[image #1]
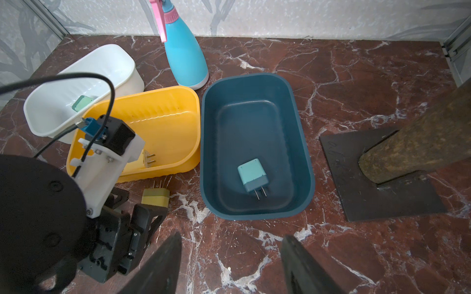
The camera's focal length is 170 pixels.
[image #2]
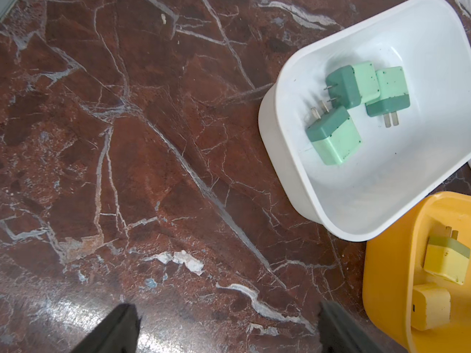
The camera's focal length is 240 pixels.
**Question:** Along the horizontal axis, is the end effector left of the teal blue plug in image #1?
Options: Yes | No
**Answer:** Yes

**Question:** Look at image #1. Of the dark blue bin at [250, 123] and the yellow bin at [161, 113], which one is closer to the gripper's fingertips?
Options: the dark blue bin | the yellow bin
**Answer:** the dark blue bin

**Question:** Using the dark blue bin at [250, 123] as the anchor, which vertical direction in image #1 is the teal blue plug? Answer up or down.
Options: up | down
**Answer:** down

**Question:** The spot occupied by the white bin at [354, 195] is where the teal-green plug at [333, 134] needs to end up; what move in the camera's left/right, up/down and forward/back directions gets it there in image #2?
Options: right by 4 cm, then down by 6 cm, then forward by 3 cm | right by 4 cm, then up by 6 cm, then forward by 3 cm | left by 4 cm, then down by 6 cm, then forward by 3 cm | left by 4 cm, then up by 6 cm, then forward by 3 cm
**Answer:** right by 4 cm, then down by 6 cm, then forward by 3 cm

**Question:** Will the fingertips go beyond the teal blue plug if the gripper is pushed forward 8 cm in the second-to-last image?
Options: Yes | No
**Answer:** No

